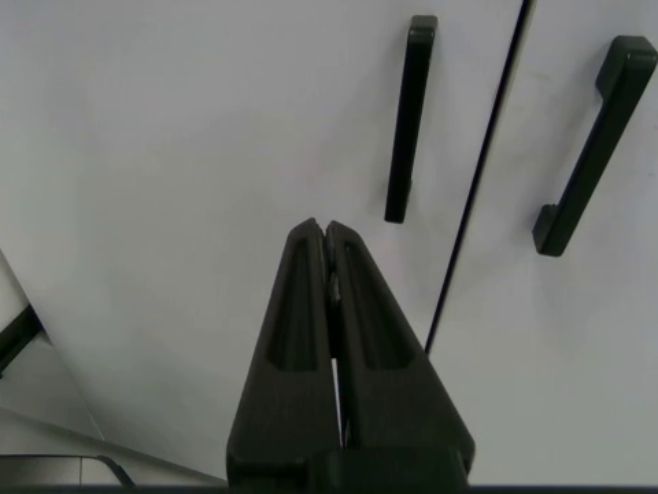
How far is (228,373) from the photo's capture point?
1.369 ft

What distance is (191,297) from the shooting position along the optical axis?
35.2 centimetres

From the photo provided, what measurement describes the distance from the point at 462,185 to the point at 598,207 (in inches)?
2.48

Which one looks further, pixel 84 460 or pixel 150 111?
pixel 84 460

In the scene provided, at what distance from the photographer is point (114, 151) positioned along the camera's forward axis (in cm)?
27.2

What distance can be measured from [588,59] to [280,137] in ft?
0.463

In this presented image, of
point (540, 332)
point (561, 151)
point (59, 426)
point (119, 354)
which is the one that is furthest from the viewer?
point (59, 426)

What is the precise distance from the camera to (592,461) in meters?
0.365

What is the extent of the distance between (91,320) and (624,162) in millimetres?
430

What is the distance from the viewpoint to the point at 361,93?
0.710 ft

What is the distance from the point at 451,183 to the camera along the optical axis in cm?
23.6

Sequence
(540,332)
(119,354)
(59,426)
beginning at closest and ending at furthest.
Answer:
1. (540,332)
2. (119,354)
3. (59,426)

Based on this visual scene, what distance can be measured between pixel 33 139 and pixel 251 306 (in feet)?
0.621

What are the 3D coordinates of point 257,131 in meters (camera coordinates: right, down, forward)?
(-0.039, -0.063, 0.241)

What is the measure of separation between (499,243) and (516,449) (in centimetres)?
21.8

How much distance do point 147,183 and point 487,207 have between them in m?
0.205

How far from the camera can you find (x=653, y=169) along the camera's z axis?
0.208 meters

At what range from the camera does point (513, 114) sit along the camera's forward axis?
20.5cm

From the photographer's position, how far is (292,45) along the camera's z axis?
208 mm

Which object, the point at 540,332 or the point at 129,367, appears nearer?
the point at 540,332

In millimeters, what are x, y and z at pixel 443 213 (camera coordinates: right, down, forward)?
(61, -18, 249)

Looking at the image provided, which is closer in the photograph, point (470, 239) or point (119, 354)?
point (470, 239)

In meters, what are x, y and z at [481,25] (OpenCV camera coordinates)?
(0.061, -0.089, 0.186)
